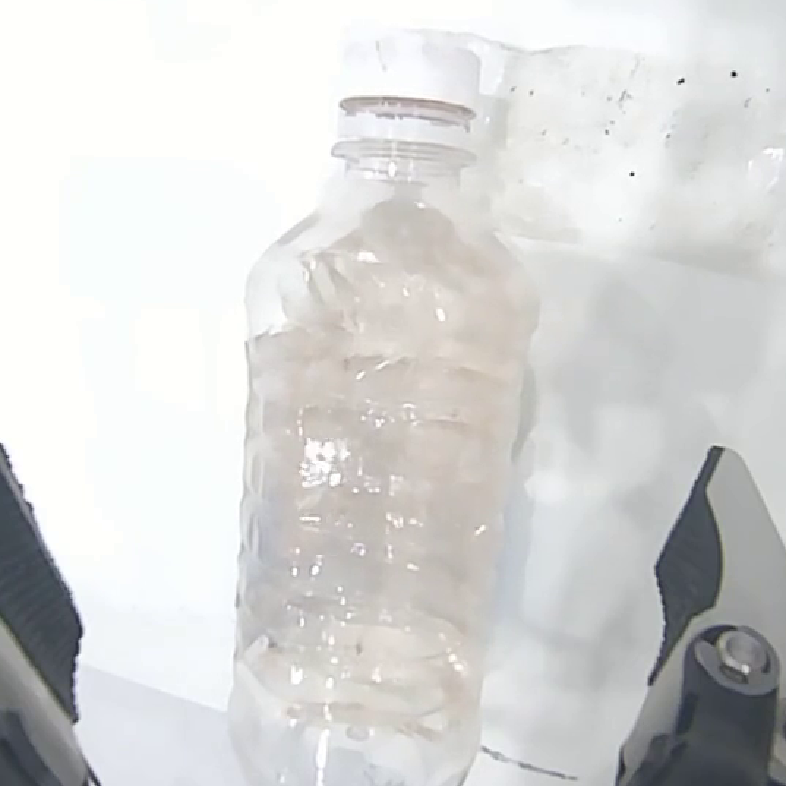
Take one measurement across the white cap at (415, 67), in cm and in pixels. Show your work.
True size ≈ 2.8 cm
Edges: (344, 61), (480, 74)
Size in pixels = √((480 - 344)² + (74 - 61)²) = 137 px
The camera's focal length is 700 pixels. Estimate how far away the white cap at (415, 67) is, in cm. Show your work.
Depth = focal length · true size / size in pixels = 700 · 2.8 / 137 = 14.3 cm
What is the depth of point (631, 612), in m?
0.20
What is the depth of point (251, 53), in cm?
18.4
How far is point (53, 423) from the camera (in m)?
0.23
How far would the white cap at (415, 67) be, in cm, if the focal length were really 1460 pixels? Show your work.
Depth = focal length · true size / size in pixels = 1460 · 2.8 / 137 = 29.8 cm
